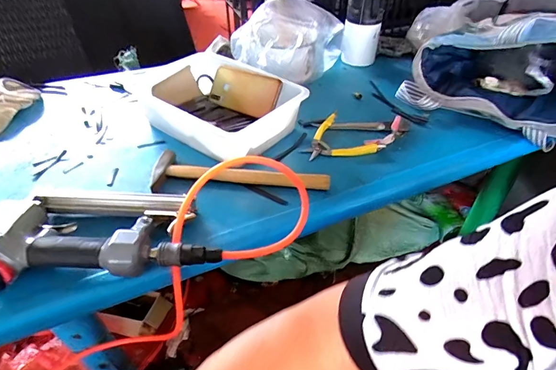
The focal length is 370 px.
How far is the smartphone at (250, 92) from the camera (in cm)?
70.9
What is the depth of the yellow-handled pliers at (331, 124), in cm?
67.0
